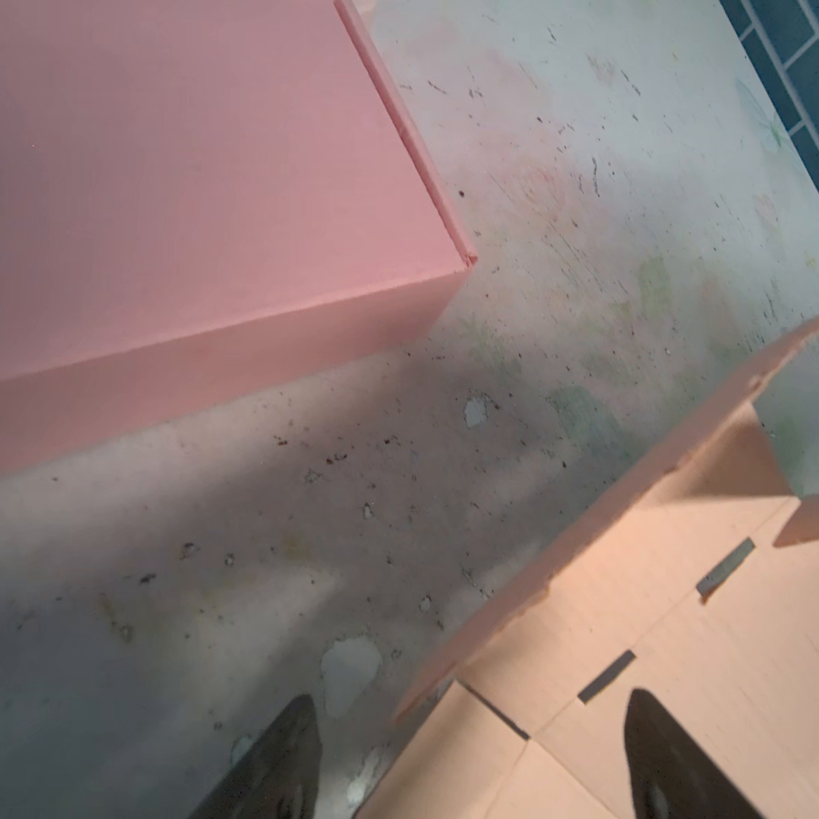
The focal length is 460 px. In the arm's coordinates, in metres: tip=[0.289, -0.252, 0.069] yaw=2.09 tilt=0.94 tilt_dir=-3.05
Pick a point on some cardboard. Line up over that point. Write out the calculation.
Cardboard: pixel (811, 669)
Where the gripper would land: (366, 688)
Error right in the image ≈ 0.120 m
Error up in the image ≈ 0.004 m
Image right, in the arm's axes = (cos(yaw), sin(yaw)) = (cos(2.09), sin(2.09)) = (-0.496, 0.868)
Image up, in the arm's axes = (-sin(yaw), cos(yaw)) = (-0.868, -0.496)
Move = error right × image right + error up × image up = 0.120 × (-0.496, 0.868) + 0.004 × (-0.868, -0.496) = (-0.063, 0.102) m
New position = tip + move = (0.289, -0.252) + (-0.063, 0.102) = (0.226, -0.150) m
Distance to move = √((-0.063)² + 0.102²) = 0.120 m
Already lined up (within 0.02 m)? 0.120 ≥ 0.02, so no
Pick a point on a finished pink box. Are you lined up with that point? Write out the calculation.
Finished pink box: pixel (142, 217)
Where the gripper would land: (366, 688)
Error right in the image ≈ -0.076 m
Error up in the image ≈ 0.100 m
Image right, in the arm's axes = (cos(yaw), sin(yaw)) = (cos(2.09), sin(2.09)) = (-0.496, 0.868)
Image up, in the arm's axes = (-sin(yaw), cos(yaw)) = (-0.868, -0.496)
Move = error right × image right + error up × image up = -0.076 × (-0.496, 0.868) + 0.100 × (-0.868, -0.496) = (-0.049, -0.116) m
New position = tip + move = (0.289, -0.252) + (-0.049, -0.116) = (0.240, -0.368) m
Distance to move = √((-0.049)² + (-0.116)²) = 0.126 m
Lined up (within 0.02 m)? 0.126 ≥ 0.02, so no
